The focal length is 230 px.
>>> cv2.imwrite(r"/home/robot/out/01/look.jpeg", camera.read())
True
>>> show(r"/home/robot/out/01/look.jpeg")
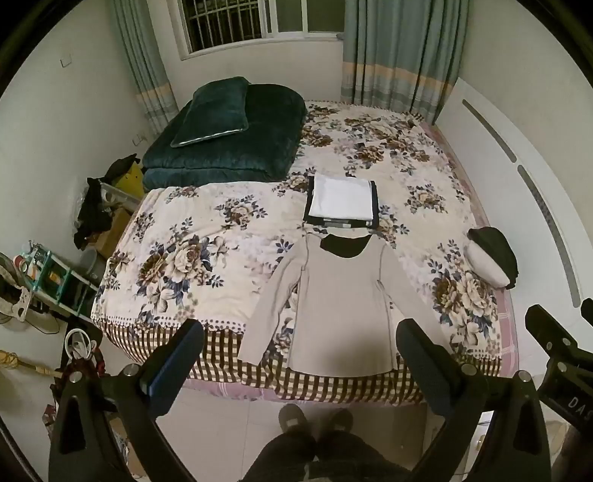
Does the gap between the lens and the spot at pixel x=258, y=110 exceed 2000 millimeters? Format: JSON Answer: {"value": false}
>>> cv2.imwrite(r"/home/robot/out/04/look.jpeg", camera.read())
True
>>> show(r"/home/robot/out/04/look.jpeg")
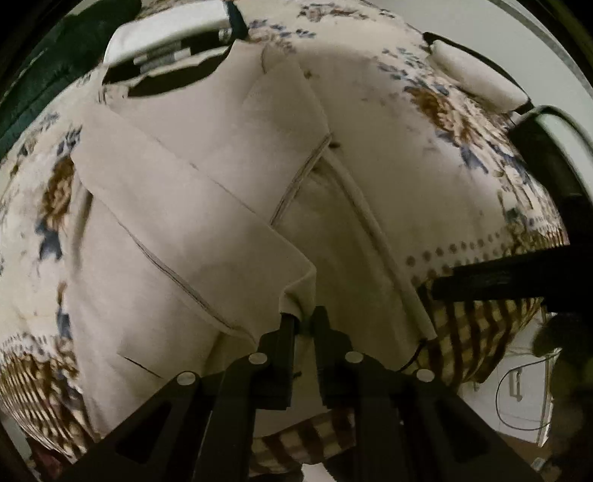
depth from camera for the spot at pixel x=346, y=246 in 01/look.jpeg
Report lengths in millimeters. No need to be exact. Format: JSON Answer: {"value_mm": 847}
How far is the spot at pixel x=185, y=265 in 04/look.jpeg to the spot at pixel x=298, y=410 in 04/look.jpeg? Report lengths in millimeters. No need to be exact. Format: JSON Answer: {"value_mm": 130}
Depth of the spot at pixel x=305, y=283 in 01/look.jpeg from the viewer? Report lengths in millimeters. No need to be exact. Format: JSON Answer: {"value_mm": 767}
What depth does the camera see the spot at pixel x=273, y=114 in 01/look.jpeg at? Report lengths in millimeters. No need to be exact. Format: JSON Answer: {"value_mm": 1092}
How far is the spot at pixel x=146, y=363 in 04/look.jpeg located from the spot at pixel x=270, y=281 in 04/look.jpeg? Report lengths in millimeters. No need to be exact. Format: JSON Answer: {"value_mm": 118}
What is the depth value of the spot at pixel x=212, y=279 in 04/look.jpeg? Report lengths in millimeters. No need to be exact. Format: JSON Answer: {"value_mm": 142}
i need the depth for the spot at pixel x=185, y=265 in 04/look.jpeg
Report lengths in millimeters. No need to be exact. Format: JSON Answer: {"value_mm": 144}
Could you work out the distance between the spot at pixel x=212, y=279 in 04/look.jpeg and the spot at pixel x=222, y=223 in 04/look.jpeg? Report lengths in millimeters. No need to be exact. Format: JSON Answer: {"value_mm": 38}
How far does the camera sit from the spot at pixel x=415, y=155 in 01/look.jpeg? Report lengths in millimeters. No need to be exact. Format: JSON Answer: {"value_mm": 1130}
